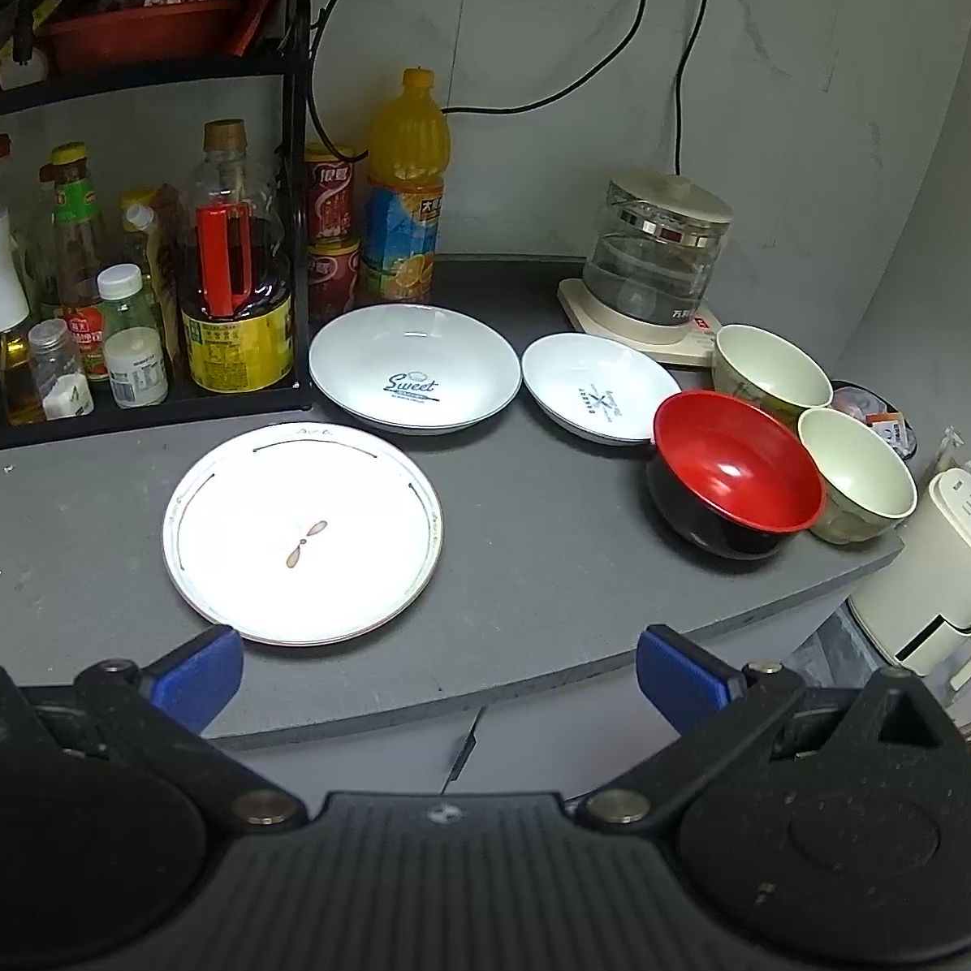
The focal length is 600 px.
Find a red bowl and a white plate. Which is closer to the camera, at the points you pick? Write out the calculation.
Red bowl: pixel (730, 459), depth ≈ 52.8 cm
White plate: pixel (301, 535), depth ≈ 44.4 cm
Depths: 44.4 < 52.8
Closer: white plate
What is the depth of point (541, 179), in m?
0.67
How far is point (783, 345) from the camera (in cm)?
63.6
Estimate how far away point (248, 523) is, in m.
0.44
